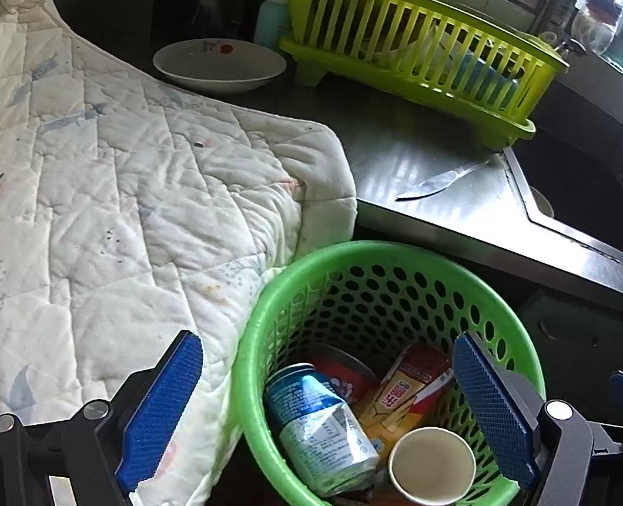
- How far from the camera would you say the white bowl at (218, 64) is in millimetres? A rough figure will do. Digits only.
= 475
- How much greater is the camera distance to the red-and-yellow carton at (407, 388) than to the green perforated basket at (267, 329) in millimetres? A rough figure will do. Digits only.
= 58
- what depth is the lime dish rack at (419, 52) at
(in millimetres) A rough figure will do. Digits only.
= 409
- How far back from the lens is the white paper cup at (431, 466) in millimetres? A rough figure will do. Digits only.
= 261
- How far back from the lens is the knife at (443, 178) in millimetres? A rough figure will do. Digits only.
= 393
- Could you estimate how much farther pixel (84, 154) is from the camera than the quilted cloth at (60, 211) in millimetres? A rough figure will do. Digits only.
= 46
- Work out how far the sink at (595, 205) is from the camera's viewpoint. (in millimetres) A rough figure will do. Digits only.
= 668
